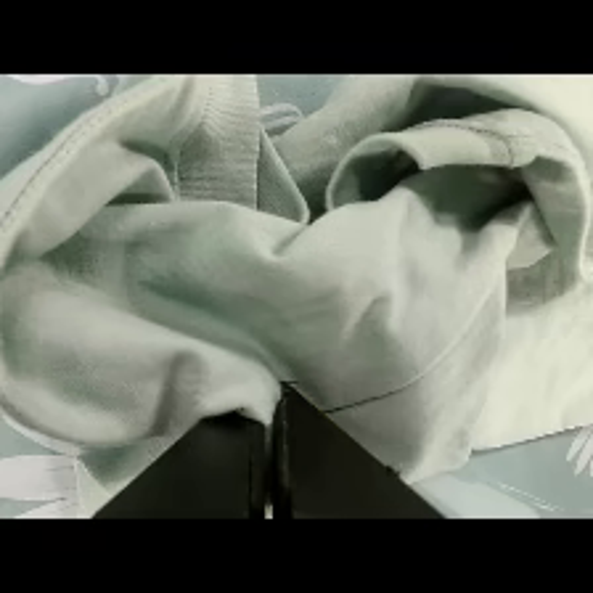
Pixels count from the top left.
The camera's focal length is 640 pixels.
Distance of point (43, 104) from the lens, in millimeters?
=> about 157 mm
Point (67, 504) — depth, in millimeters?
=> about 184 mm
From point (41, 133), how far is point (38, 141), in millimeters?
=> about 2 mm
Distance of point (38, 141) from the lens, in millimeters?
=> about 158 mm
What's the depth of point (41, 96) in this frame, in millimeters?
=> about 156 mm
